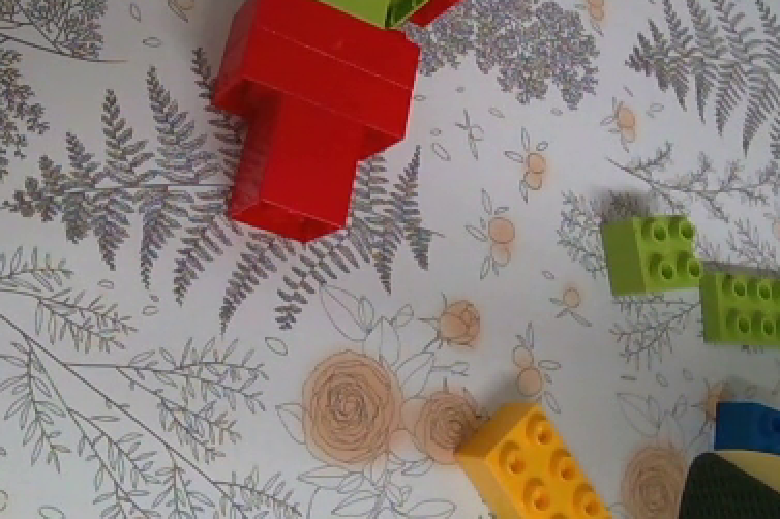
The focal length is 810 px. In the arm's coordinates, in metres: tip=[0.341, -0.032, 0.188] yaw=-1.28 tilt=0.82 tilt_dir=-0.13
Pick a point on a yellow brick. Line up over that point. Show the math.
Yellow brick: pixel (545, 495)
Going straight down, the gripper lands at: (59, 452)
Gap right in the image ≈ 0.167 m
Gap up in the image ≈ -0.018 m
Image right, in the arm's axes = (cos(yaw), sin(yaw)) = (cos(-1.28), sin(-1.28)) = (0.287, -0.958)
Image up, in the arm's axes = (-sin(yaw), cos(yaw)) = (0.958, 0.287)
Move = gap right × image right + gap up × image up = 0.167 × (0.287, -0.958) + (-0.018) × (0.958, 0.287) = (0.031, -0.165) m
Target = tip + move = (0.341, -0.032) + (0.031, -0.165) = (0.372, -0.197) m
Length of the move = √(0.031² + (-0.165)²) = 0.168 m
Lined up before the move (within 0.02 m)? 0.168 ≥ 0.02, so no
